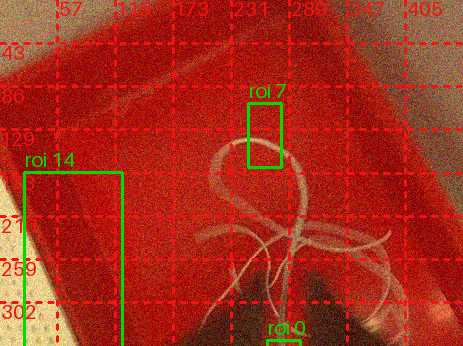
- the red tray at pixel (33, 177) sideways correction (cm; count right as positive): -20.8
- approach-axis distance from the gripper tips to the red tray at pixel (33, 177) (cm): 17.9
